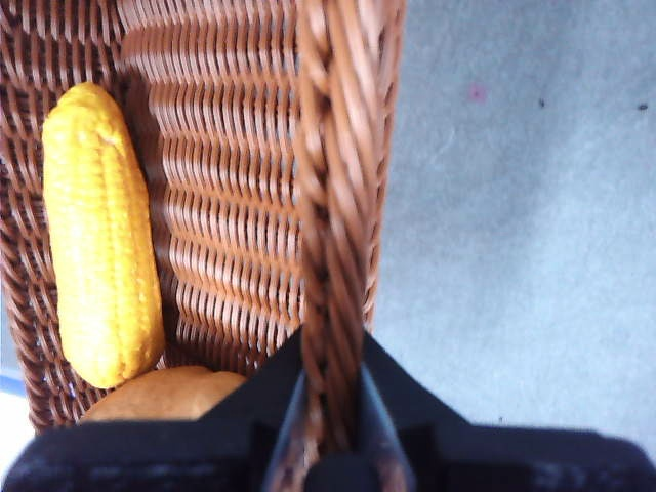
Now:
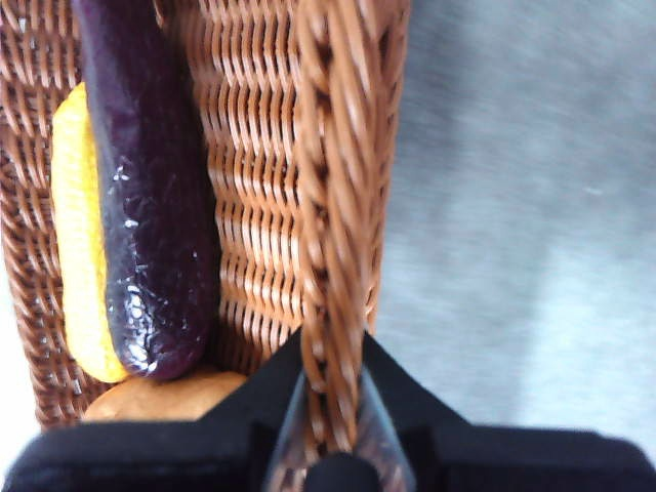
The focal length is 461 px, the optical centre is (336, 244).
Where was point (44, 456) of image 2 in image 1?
on the gripper
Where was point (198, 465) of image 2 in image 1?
on the gripper
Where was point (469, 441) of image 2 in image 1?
on the gripper
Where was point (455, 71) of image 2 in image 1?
out of view
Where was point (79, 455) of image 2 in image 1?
on the gripper
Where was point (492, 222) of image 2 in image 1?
out of view
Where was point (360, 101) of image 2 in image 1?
moved
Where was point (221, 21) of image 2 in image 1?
out of view
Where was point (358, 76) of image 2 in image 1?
moved
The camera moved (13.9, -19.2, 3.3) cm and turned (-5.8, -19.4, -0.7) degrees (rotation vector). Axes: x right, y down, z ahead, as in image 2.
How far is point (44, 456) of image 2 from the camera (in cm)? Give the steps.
In image 1: it moves with the camera, so can't triangulate
Depth ≈ 5.2 cm
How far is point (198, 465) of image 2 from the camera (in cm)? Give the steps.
In image 1: it moves with the camera, so can't triangulate
Depth ≈ 5.2 cm
